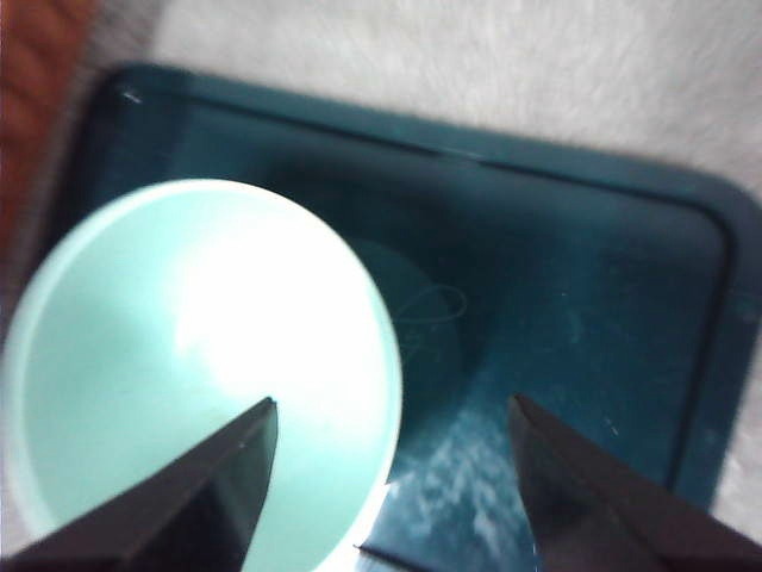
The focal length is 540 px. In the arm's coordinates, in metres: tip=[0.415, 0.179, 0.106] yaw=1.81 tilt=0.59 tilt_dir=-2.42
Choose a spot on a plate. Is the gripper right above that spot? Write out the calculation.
Plate: pixel (214, 346)
Where the gripper would land: (405, 410)
Error right in the image ≈ -0.085 m
Error up in the image ≈ 0.017 m
Image right, in the arm's axes = (cos(yaw), sin(yaw)) = (cos(1.81), sin(1.81)) = (-0.237, 0.972)
Image up, in the arm's axes = (-sin(yaw), cos(yaw)) = (-0.972, -0.237)
Move = error right × image right + error up × image up = -0.085 × (-0.237, 0.972) + 0.017 × (-0.972, -0.237) = (0.004, -0.087) m
Target = tip + move = (0.415, 0.179) + (0.004, -0.087) = (0.419, 0.092) m
Length of the move = √(0.004² + (-0.087)²) = 0.087 m
Lined up (within 0.02 m)? 0.087 ≥ 0.02, so no
